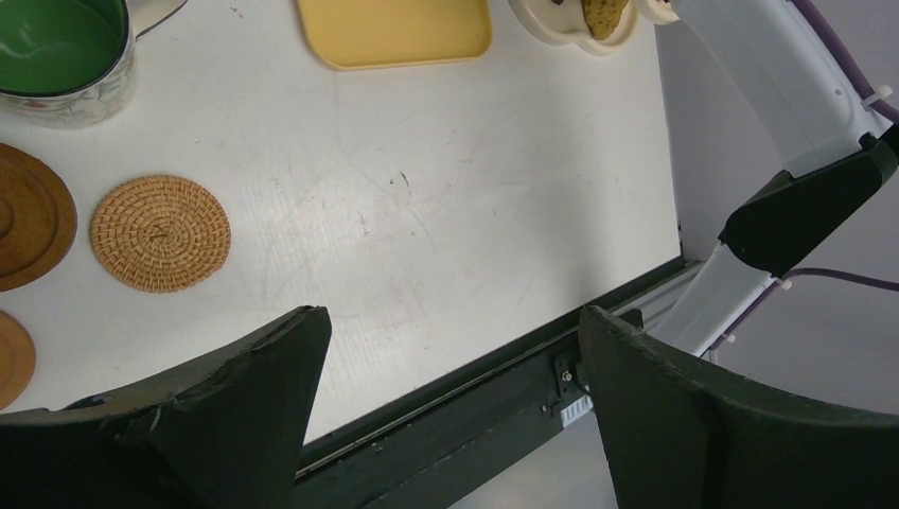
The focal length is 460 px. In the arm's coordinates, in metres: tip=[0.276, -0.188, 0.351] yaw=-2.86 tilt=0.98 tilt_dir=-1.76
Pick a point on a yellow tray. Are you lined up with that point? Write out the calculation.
Yellow tray: at (366, 34)
Where the gripper would land, going straight down: (254, 266)
Offset right in the picture ~ 0.106 m
Offset up in the picture ~ 0.234 m
Picture right, in the arm's axes = (cos(yaw), sin(yaw)) = (cos(-2.86), sin(-2.86)) = (-0.961, -0.278)
Picture up, in the arm's axes = (-sin(yaw), cos(yaw)) = (0.278, -0.961)
Move = offset right * picture right + offset up * picture up = 0.106 * (-0.961, -0.278) + 0.234 * (0.278, -0.961) = (-0.037, -0.254) m
Target = tip + move = (0.276, -0.188) + (-0.037, -0.254) = (0.239, -0.442) m
Distance to move = sqrt((-0.037)**2 + (-0.254)**2) = 0.257 m
Lined up (within 0.02 m)? 0.257 >= 0.02, so no
